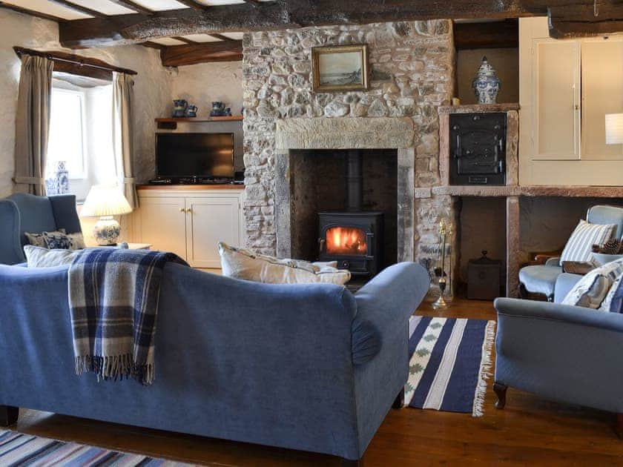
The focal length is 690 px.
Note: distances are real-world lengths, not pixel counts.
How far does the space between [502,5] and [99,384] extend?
3.91 metres

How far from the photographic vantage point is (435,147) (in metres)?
6.20

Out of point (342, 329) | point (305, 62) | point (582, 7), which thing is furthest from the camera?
point (305, 62)

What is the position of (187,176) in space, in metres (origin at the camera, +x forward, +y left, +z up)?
(7.71, 1.39, 0.64)

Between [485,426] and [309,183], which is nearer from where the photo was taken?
[485,426]

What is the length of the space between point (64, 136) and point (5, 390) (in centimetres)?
421

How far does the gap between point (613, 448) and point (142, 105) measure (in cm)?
608

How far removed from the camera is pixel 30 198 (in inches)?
224

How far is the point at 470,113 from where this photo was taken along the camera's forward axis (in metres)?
6.04

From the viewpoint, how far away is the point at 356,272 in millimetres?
6531

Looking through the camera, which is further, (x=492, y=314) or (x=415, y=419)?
(x=492, y=314)

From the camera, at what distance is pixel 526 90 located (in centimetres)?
593

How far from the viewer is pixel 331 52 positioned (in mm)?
6332

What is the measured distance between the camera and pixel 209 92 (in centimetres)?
805

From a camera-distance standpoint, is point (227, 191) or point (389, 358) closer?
point (389, 358)

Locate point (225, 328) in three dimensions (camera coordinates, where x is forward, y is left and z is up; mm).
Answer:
(2752, 345, -378)

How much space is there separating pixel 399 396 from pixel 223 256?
1291mm

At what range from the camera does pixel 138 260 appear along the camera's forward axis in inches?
110

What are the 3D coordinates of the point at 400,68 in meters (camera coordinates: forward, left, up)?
(6.21, -0.80, 1.49)

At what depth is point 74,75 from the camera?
664cm

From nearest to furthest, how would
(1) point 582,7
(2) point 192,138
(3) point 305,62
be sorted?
1. (1) point 582,7
2. (3) point 305,62
3. (2) point 192,138

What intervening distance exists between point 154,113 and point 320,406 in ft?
19.2

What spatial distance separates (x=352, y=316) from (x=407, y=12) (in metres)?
3.43
